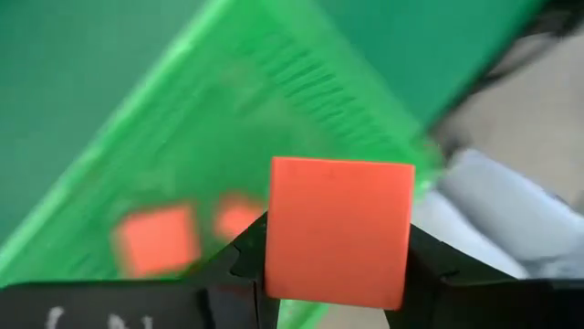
How wide do my fingers need to spread to hold the block at (x=339, y=211)?
(A) 3.1 cm
(B) 5.0 cm
(C) 8.0 cm
(D) 12.7 cm
A
Could you tell me how far apart the block at (x=339, y=211) and the green tray at (x=260, y=90) really are?
(A) 6.6 cm
(B) 10.8 cm
B
Which is nearer in depth, the green tray at (x=260, y=90) or the block at (x=339, y=211)?
(A) the green tray
(B) the block
B
